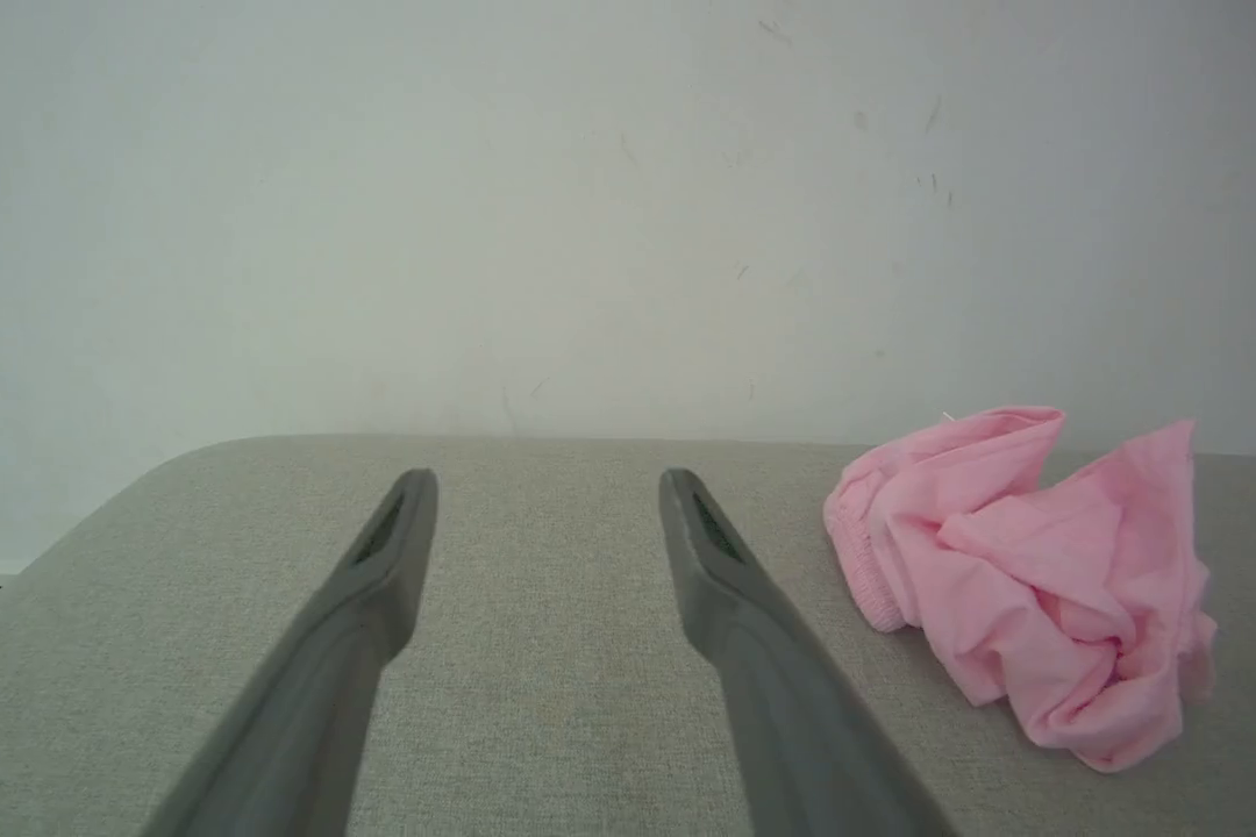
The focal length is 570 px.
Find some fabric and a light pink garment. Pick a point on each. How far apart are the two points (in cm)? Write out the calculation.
Fabric: pixel (548, 730), depth ≈ 23.6 cm
Light pink garment: pixel (1043, 579), depth ≈ 21.7 cm
Gap in the image plane ≈ 20.7 cm
Depth gap = 23.6 − 21.7 = 1.9 cm
Total distance = √(gap in the image plane² + depth gap²) = √(20.7² + 1.9²) = 20.8 cm
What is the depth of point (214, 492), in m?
0.421
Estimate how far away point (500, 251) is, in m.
0.557
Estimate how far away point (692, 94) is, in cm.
48.2
